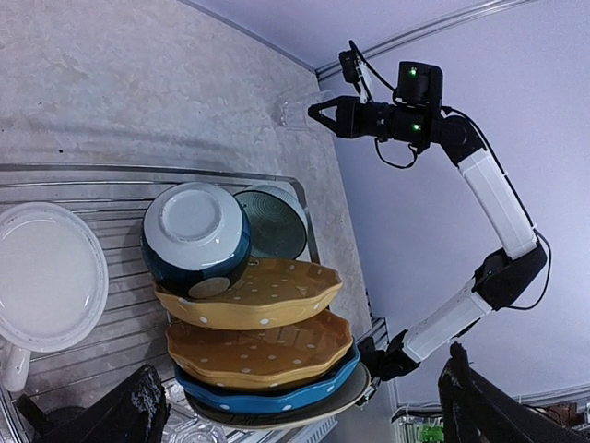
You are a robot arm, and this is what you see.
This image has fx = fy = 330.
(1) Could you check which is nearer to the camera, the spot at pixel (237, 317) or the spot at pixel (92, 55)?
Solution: The spot at pixel (237, 317).
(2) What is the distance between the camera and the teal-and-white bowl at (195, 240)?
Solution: 26.3 cm.
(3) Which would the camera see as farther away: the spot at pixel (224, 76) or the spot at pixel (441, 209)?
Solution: The spot at pixel (441, 209).
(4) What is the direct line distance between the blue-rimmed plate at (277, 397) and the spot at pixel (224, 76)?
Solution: 51.2 cm.
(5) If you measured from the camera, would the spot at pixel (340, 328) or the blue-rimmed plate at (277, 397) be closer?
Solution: The blue-rimmed plate at (277, 397).
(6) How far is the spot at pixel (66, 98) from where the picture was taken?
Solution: 29.2 cm.
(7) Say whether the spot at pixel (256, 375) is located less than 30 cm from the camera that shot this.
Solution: Yes.
